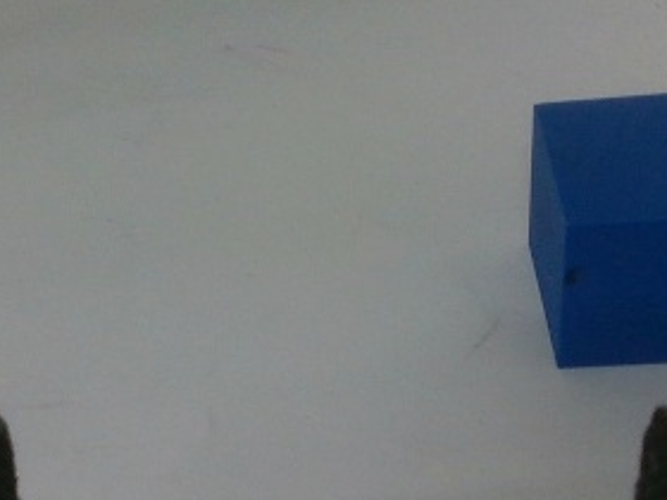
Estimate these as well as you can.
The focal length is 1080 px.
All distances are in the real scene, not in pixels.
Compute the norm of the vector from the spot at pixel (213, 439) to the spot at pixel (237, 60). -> Roughly 18.5cm
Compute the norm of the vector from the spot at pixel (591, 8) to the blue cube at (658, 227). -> Roughly 19.2cm
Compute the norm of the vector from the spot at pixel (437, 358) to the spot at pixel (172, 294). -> Roughly 8.3cm
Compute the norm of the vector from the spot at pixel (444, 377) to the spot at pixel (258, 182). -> Roughly 10.5cm
